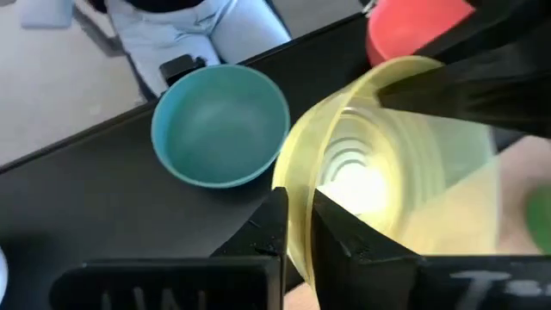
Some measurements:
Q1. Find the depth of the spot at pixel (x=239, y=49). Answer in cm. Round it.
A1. 73

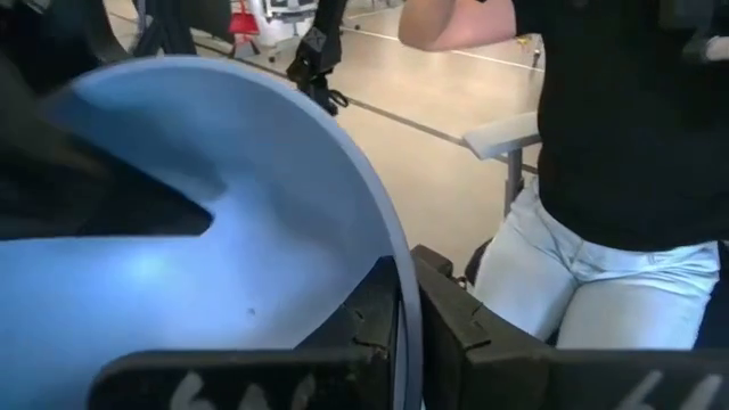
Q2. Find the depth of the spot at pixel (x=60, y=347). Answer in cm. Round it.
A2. 13

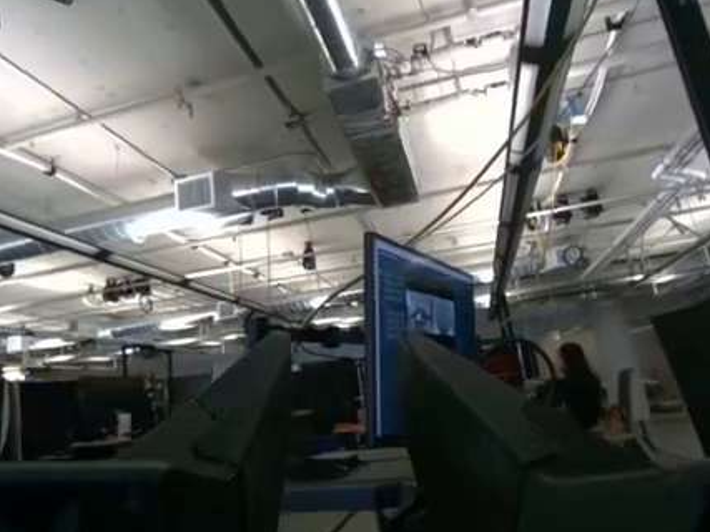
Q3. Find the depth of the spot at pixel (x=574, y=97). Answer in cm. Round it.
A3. 331

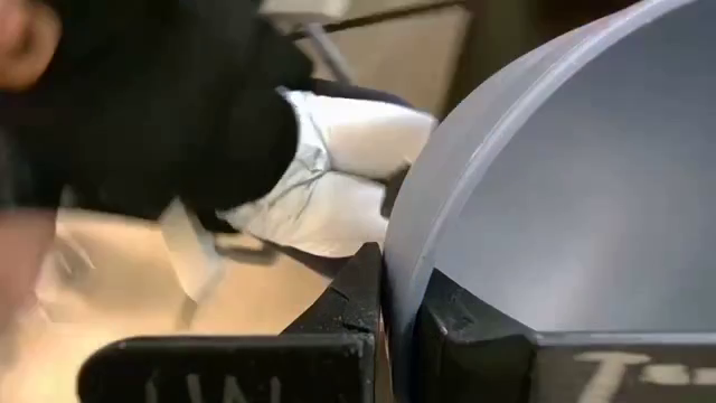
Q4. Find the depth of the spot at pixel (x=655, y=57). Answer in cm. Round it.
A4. 10

